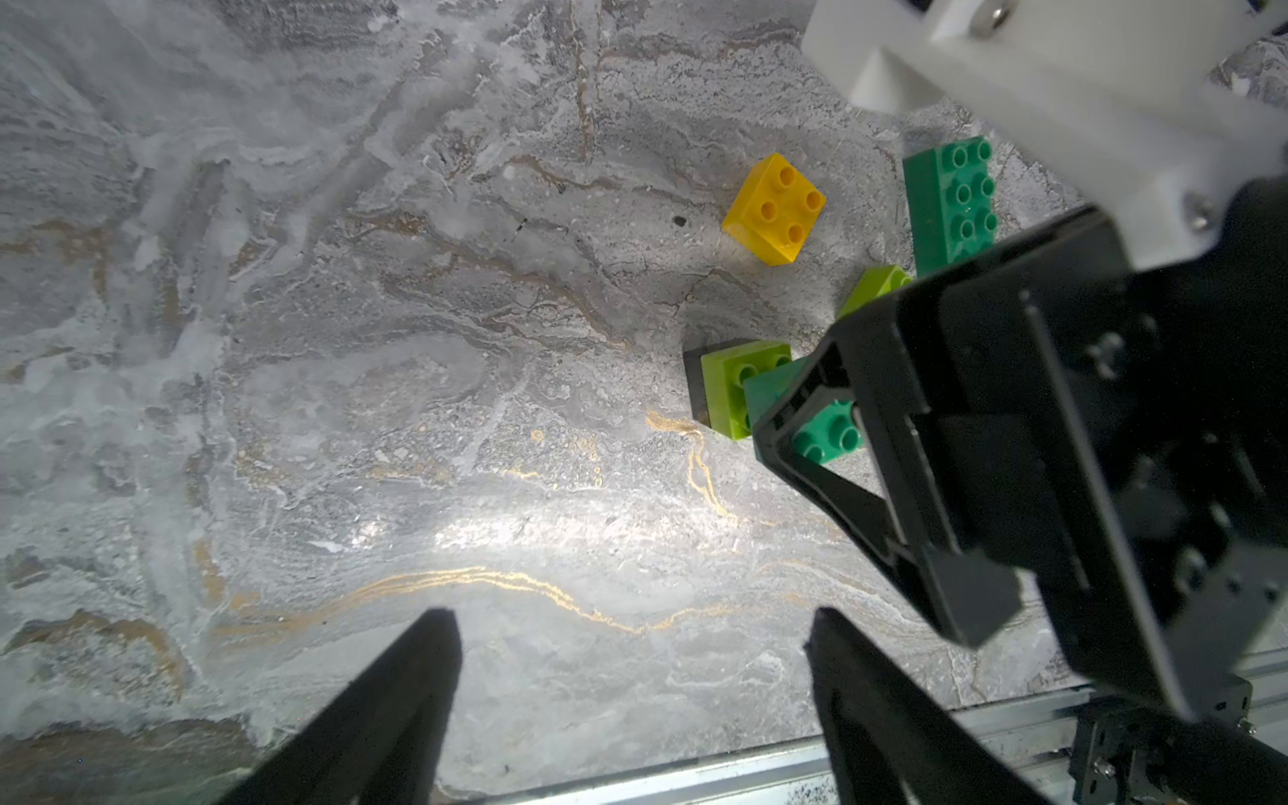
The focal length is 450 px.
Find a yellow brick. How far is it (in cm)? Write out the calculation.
Location: (775, 208)
Opposite edges: (740, 190), (811, 230)
Apparent span = sqrt((811 - 740)^2 + (230 - 190)^2) = 81 px
Real span: about 3.5 cm
Depth = focal length * real span / apparent span = 450 * 3.5 / 81 = 19.4 cm
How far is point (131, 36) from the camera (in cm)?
14.5
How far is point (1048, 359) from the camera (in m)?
0.072
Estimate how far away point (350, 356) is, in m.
0.173
